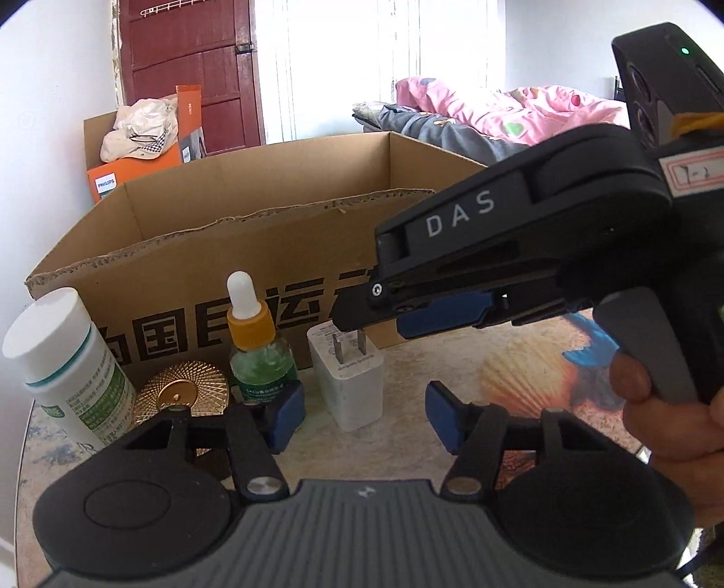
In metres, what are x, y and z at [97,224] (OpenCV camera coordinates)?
(-0.221, -0.071, 0.210)

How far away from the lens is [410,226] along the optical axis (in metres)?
0.095

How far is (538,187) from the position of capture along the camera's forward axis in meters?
0.067

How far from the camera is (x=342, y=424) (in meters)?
0.179

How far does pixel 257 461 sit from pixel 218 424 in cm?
2.7

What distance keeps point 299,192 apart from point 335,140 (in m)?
0.069

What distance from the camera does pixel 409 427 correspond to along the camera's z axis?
0.183 metres

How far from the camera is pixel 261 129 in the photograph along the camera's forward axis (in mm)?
1714

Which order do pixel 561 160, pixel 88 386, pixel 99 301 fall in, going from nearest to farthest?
pixel 561 160 → pixel 88 386 → pixel 99 301

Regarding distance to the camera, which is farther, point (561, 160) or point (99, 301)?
point (99, 301)

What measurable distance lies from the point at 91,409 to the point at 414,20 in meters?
2.375

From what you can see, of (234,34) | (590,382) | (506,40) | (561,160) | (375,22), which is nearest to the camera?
(561,160)

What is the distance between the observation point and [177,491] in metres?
0.053

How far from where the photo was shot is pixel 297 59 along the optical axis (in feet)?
4.985

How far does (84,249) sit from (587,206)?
0.935ft

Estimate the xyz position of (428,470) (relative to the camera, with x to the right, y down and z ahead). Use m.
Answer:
(0.034, 0.084, 0.161)

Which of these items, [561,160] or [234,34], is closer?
[561,160]

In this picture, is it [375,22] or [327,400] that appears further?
[375,22]

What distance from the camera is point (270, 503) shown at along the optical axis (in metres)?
0.055

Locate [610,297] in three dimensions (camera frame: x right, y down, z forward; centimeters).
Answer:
(7.5, -0.4, 8.4)

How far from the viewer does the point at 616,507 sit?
43 mm

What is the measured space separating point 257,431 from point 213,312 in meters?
0.105

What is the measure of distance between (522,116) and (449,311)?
796 millimetres
